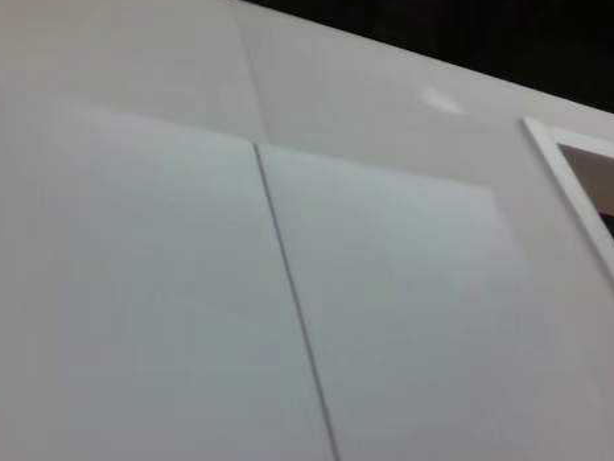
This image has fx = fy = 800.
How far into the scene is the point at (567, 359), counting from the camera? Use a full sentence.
The distance between the lens and the point at (567, 359) is 1058 mm.
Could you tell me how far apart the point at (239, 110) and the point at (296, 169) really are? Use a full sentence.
Measured point to point, the point at (239, 110) and the point at (296, 169) are 126 mm apart.
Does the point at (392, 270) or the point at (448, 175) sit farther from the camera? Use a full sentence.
From the camera's viewpoint, the farther of the point at (392, 270) and the point at (448, 175) is the point at (448, 175).
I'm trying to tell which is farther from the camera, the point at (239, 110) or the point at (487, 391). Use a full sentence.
Between the point at (239, 110) and the point at (487, 391), the more distant from the lens is the point at (239, 110).
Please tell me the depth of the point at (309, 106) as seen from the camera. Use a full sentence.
The camera's distance to the point at (309, 106) comes out to 1212 mm.
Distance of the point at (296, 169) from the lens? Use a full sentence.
From the viewpoint of this photo, the point at (296, 169) is 1057 mm away.
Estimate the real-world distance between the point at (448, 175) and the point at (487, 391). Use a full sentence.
distance from the point at (448, 175) to the point at (487, 391) is roughly 441 mm
